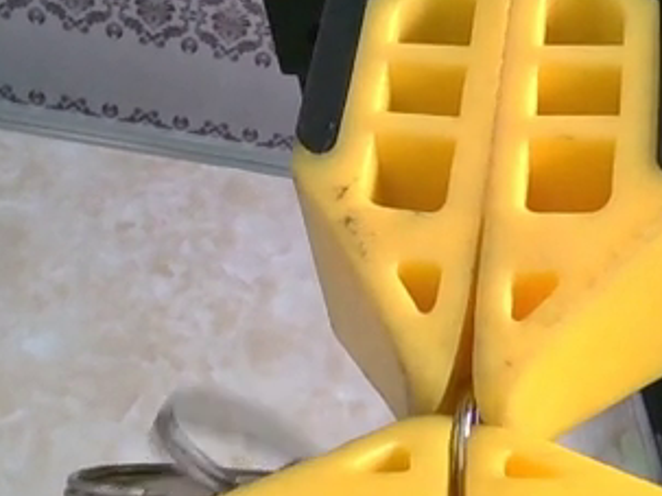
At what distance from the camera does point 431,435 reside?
87 mm

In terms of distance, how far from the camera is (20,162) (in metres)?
0.65

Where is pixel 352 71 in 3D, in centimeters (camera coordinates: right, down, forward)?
(0.3, -2.3, 11.1)

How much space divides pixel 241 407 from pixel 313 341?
69mm

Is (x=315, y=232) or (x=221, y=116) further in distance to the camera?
(x=221, y=116)

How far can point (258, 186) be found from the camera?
0.67 metres

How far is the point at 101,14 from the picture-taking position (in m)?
0.70

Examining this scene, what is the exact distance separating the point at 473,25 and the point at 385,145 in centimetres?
2.3

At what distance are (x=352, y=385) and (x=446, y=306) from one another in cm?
46.7

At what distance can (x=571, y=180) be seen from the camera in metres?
0.10

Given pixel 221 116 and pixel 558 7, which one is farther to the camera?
pixel 221 116

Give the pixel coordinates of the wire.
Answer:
(459, 431)

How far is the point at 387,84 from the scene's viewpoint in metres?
0.11

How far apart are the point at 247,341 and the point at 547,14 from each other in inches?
18.58

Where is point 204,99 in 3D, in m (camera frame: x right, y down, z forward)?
(-0.107, -0.128, 0.749)

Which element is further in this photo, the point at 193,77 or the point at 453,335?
the point at 193,77

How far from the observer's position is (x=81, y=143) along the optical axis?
0.67 metres

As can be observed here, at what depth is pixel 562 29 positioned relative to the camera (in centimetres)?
11.2
